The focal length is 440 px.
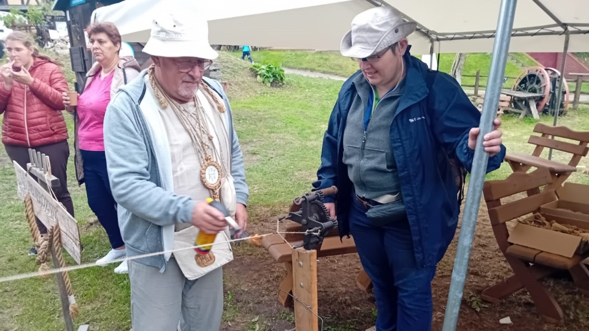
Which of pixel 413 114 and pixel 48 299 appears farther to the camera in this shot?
pixel 48 299

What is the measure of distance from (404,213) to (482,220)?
350 centimetres

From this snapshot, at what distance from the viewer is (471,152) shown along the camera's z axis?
1814 millimetres

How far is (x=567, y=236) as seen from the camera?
9.62 ft

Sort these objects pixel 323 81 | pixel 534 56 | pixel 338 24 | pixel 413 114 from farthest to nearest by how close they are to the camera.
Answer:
pixel 534 56 → pixel 323 81 → pixel 338 24 → pixel 413 114

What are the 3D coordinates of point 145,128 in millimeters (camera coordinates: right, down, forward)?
(-573, -142, 1677)

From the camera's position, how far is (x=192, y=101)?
1889mm

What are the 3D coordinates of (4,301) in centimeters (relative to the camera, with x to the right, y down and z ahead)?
(-228, 107, 344)

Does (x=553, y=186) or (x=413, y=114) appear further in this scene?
(x=553, y=186)

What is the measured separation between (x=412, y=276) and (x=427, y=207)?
0.36 m

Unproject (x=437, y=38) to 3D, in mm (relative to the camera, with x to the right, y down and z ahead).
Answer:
(1514, -1345, 4641)

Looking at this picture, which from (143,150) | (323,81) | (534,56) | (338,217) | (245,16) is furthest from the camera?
(534,56)

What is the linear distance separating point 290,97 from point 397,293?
1196cm

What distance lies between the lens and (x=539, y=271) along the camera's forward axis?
10.1ft

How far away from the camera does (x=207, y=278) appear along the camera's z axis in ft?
6.70

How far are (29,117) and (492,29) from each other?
411 cm

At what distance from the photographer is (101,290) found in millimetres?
3520

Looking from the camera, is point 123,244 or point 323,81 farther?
point 323,81

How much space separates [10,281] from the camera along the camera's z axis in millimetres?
3756

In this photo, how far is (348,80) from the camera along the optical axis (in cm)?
232

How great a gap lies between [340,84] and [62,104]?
45.5ft

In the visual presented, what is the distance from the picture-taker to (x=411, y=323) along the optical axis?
2178 millimetres

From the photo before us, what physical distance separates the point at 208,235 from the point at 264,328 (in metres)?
1.54
